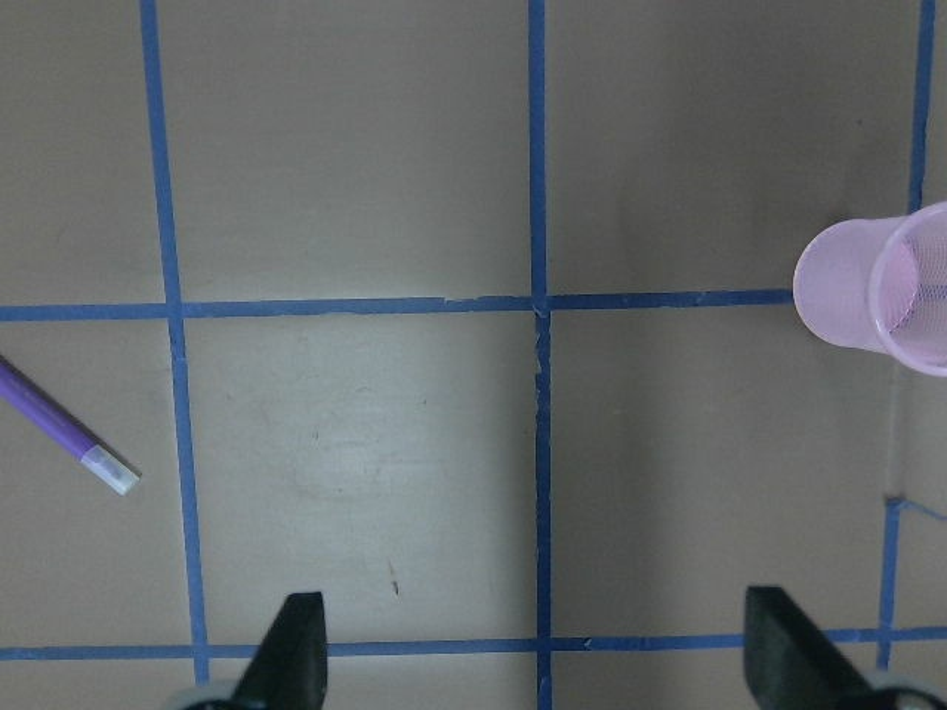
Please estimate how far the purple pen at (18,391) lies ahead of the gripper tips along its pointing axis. 28.9 centimetres
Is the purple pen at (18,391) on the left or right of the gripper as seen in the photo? left
